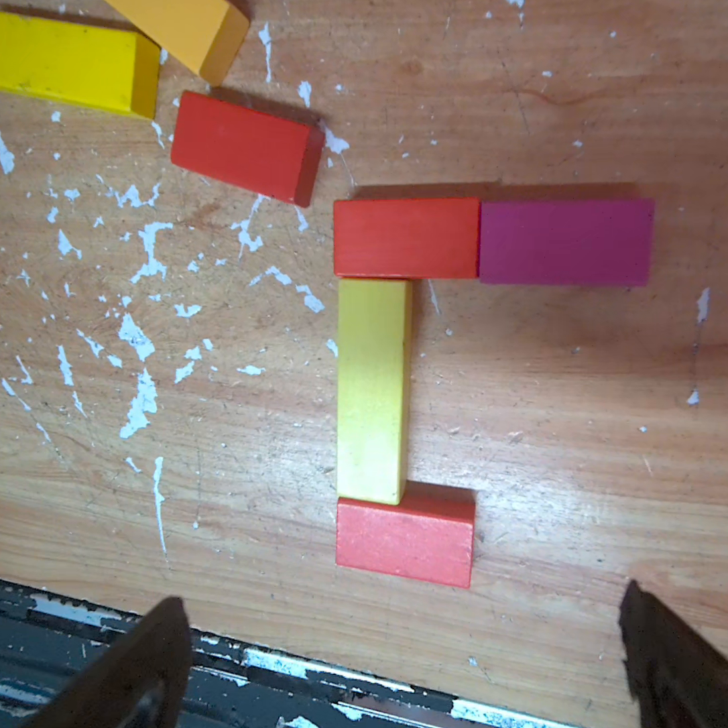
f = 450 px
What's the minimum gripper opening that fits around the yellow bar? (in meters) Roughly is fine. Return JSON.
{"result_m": 0.03}
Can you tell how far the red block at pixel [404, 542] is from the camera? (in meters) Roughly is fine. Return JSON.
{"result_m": 0.19}
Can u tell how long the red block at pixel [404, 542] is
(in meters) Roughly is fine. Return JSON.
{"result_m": 0.06}
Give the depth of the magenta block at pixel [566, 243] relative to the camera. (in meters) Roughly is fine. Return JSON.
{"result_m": 0.16}
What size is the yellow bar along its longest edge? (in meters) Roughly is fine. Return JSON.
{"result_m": 0.09}
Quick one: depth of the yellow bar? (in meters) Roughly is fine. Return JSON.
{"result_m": 0.19}
